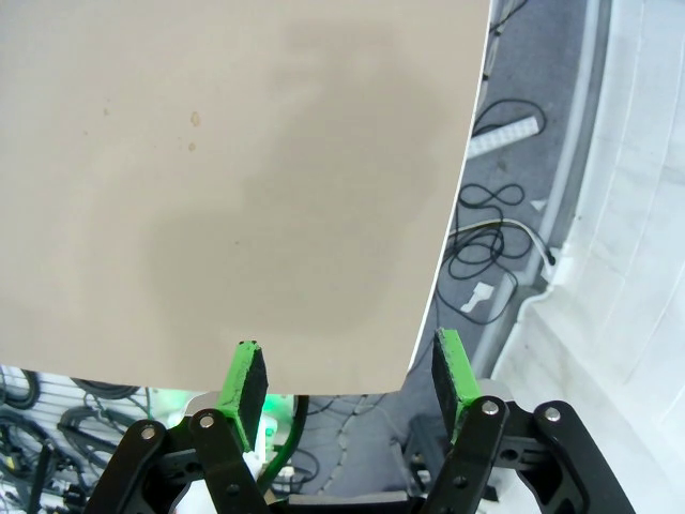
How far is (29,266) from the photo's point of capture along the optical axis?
0.970ft

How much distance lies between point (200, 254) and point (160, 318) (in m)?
0.084

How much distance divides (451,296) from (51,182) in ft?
4.885

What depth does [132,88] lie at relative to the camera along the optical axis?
0.812ft

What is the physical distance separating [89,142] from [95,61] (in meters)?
0.068

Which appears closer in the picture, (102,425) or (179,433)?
(179,433)

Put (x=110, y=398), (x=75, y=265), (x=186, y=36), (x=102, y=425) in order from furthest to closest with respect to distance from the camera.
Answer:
(x=102, y=425), (x=110, y=398), (x=75, y=265), (x=186, y=36)

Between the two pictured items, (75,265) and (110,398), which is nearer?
(75,265)

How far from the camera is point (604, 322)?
1.141 meters

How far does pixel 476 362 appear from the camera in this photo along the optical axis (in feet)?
5.613

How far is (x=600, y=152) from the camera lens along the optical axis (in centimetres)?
116.4

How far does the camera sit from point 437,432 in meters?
1.701

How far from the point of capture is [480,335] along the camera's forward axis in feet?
5.545

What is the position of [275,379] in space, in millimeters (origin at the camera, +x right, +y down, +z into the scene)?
(-72, 123, 398)

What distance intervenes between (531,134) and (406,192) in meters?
1.220

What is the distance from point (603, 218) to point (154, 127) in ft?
4.631

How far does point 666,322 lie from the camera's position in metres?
0.880

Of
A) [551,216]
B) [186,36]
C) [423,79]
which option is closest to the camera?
[186,36]

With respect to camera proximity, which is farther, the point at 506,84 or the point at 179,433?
the point at 506,84

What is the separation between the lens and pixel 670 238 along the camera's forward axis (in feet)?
2.884

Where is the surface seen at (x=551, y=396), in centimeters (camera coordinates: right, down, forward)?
(80.8, 51.2, 129.6)

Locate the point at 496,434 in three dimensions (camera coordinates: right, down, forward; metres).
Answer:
(0.037, 0.042, 0.084)

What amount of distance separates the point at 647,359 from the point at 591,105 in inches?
36.26
